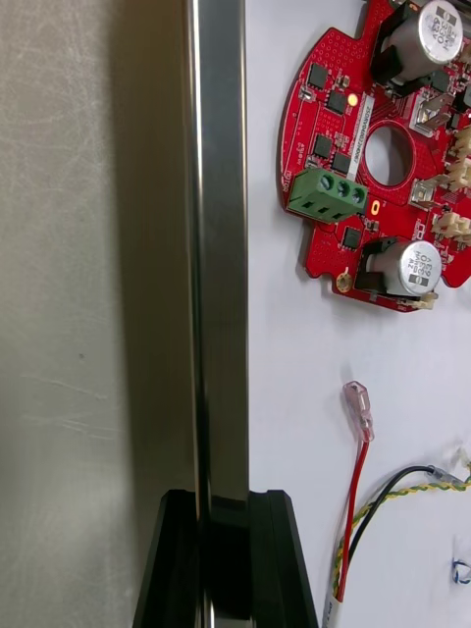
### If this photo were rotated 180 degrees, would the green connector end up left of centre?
yes

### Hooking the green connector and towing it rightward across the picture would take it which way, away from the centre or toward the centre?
away from the centre

